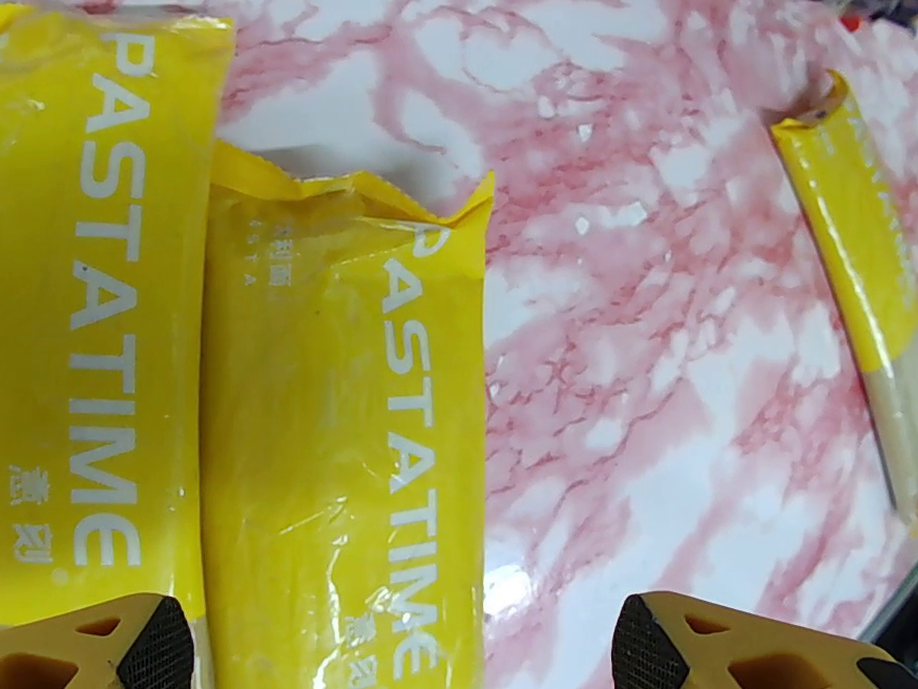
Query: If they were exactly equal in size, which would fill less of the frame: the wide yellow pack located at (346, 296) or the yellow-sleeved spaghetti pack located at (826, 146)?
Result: the yellow-sleeved spaghetti pack
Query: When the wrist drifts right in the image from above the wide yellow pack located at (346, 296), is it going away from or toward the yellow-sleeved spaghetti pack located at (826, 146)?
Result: toward
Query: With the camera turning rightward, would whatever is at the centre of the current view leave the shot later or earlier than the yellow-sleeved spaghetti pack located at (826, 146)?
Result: earlier
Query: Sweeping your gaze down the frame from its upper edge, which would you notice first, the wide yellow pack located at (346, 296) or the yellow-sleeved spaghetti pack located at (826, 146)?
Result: the yellow-sleeved spaghetti pack
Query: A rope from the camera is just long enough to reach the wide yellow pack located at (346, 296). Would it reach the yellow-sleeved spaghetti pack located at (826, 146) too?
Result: no
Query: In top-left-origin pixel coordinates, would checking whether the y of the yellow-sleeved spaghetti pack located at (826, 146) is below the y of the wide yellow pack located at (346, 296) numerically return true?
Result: yes
